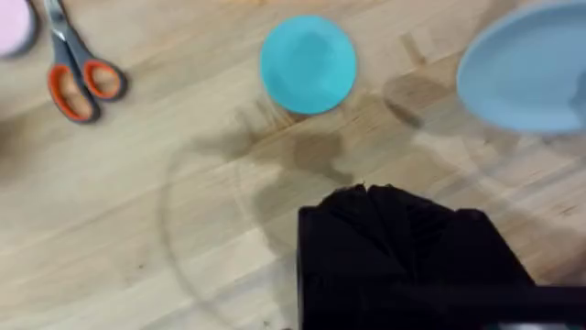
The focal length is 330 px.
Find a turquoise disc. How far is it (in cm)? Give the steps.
Location: (308, 63)
Endpoints: (260, 65), (356, 65)
Size in pixels = 356 − 260 = 96 px
Physical size ≈ 11.5 cm
Distance = focal length × physical size / size in pixels = 330 × 11.5 / 96 = 39.5 cm
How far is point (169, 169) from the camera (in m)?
0.392
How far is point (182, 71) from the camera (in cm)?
39.1
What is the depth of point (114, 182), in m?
0.387
